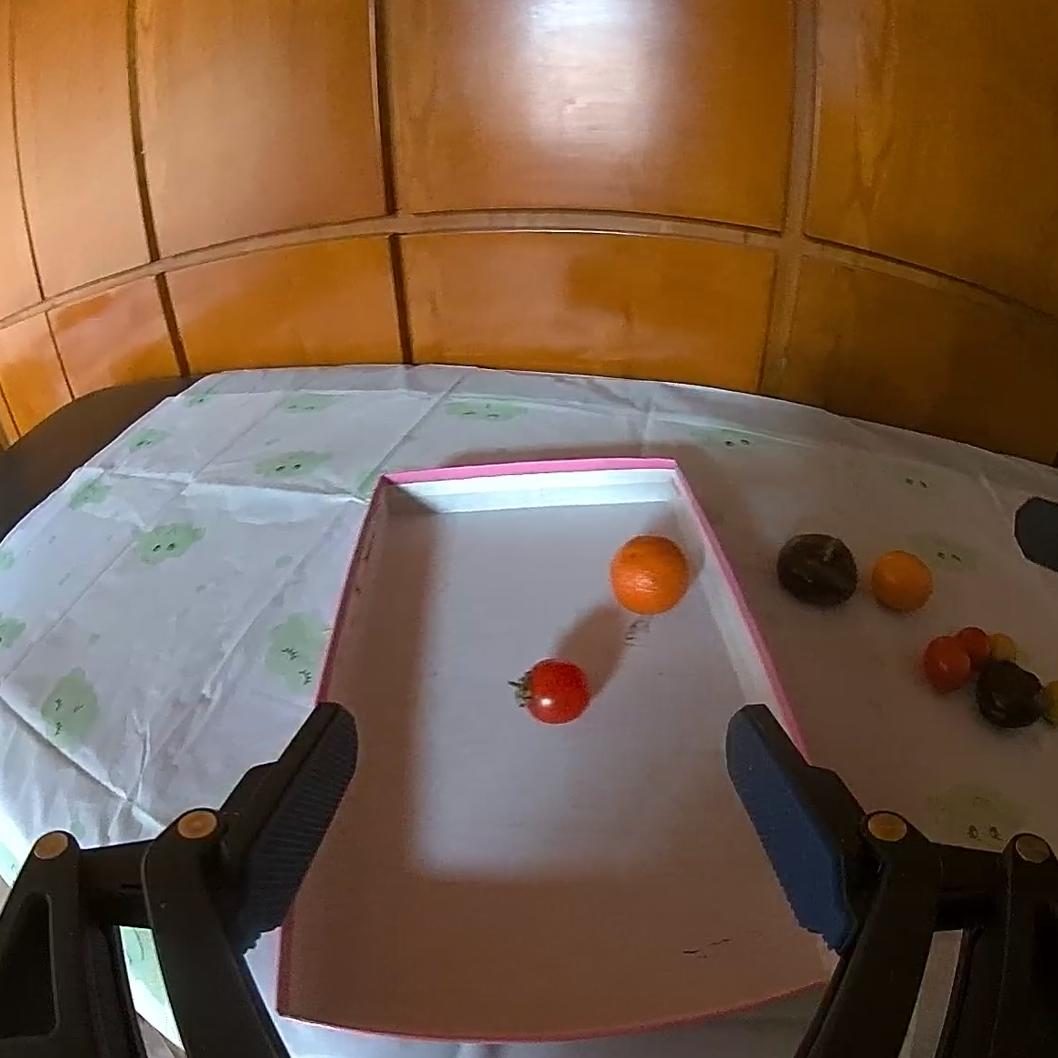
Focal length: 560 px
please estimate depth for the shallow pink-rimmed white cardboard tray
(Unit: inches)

~10.3 inches

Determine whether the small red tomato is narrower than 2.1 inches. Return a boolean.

True

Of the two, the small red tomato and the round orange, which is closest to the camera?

The small red tomato

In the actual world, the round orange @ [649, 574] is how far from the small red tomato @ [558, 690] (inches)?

~2.9 inches

